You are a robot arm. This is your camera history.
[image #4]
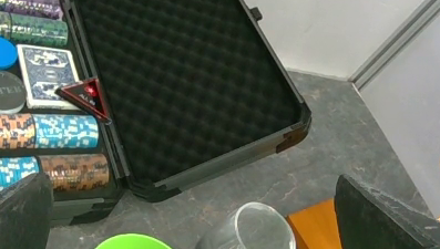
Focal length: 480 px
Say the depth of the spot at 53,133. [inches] approximately 19.0 inches
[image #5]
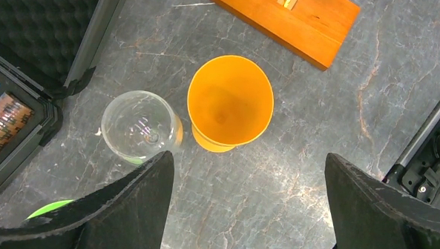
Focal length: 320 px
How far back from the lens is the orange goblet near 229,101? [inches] approximately 13.0 inches
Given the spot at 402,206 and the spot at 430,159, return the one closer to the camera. the spot at 402,206
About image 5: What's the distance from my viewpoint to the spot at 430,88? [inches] approximately 19.5 inches
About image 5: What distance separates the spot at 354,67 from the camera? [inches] approximately 19.3 inches
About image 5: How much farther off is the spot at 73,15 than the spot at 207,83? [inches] approximately 1.9 inches
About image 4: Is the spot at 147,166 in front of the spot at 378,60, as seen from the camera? yes
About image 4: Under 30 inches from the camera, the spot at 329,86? no
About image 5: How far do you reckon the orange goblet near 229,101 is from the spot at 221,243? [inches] approximately 8.4 inches
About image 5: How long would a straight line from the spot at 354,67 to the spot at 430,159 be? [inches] approximately 7.4 inches
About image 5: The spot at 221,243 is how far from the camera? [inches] approximately 17.2 inches
